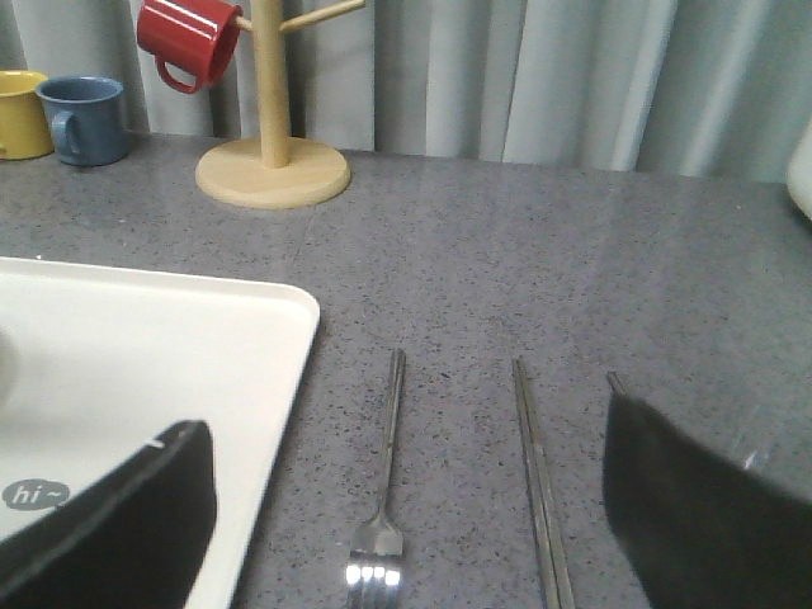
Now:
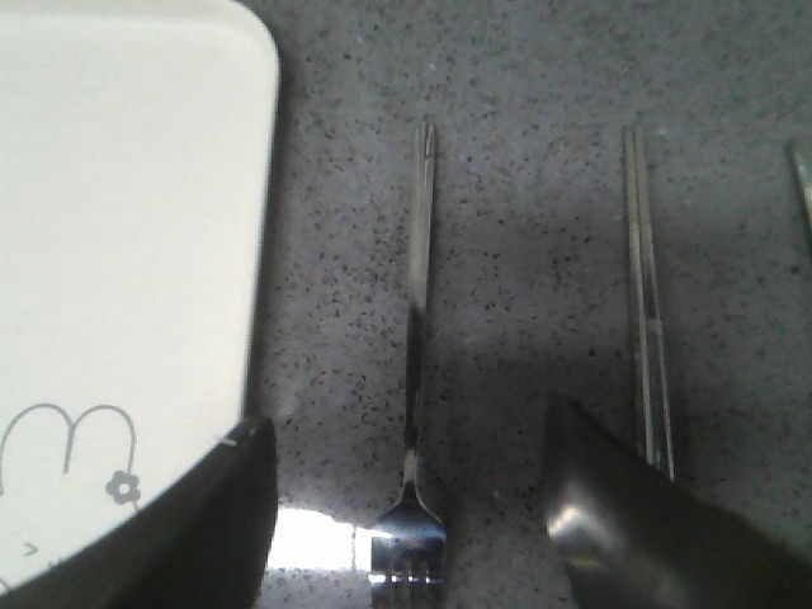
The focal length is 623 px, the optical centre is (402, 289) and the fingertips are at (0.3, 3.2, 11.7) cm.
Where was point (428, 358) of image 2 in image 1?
[394, 461]
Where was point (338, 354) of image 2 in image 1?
[335, 455]
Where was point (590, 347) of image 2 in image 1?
[499, 461]
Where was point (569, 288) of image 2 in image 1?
[485, 431]
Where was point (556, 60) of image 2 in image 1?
[473, 332]
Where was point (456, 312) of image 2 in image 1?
[413, 438]
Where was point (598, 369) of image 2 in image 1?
[505, 473]
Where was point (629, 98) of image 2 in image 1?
[515, 350]
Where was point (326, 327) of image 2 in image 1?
[329, 441]
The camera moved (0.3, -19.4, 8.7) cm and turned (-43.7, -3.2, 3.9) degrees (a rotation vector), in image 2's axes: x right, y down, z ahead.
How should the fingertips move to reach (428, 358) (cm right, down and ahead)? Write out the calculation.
Same point in image 1: (394, 461)
Lens distortion: small
Corrected for the turn = (394, 461) rotated by (43.7, 3.2, -3.9) degrees = (426, -47)
Disparity in y = -47 − 358 = -405 px
Pixels from centre = -47 − 289 = -336 px
Depth = (focal length × move down − pixels from centre × move ahead) / disparity = (623 × (-19.4) − (-336) × 8.7) / (-405) = (-12086.2 − (-2923.2)) / (-405) = -9163 / (-405) = 22.6 cm
Right of the camera = (x − centre x) × depth / focal length = (428 − 402) × 22.6 / 623 = 0.9 cm
Down from the camera = (y − centre y) × depth / focal length = (358 − 289) × 22.6 / 623 = 2.5 cm
From the fingertips = (right, down, depth) − fingertips = (0.9, 2.5, 22.6) − (0.3, 3.2, 11.7) = (0.6, -0.7, 10.9) cm
Between the fingers? no
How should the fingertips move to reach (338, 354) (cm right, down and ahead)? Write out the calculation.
Same point in image 1: (335, 455)
Lens distortion: small
Corrected for the turn = (335, 455) rotated by (43.7, 3.2, -3.9) degrees = (361, -49)
Disparity in y = -49 − 354 = -403 px
Pixels from centre = -49 − 289 = -338 px
Depth = (focal length × move down − pixels from centre × move ahead) / disparity = (623 × (-19.4) − (-338) × 8.7) / (-403) = (-12086.2 − (-2940.6)) / (-403) = -9145.6 / (-403) = 22.7 cm
Right of the camera = (x − centre x) × depth / focal length = (338 − 402) × 22.7 / 623 = -2.3 cm
Down from the camera = (y − centre y) × depth / focal length = (354 − 289) × 22.7 / 623 = 2.4 cm
From the fingertips = (right, down, depth) − fingertips = (-2.3, 2.4, 22.7) − (0.3, 3.2, 11.7) = (-2.6, -0.8, 11.0) cm
Between the fingers? no
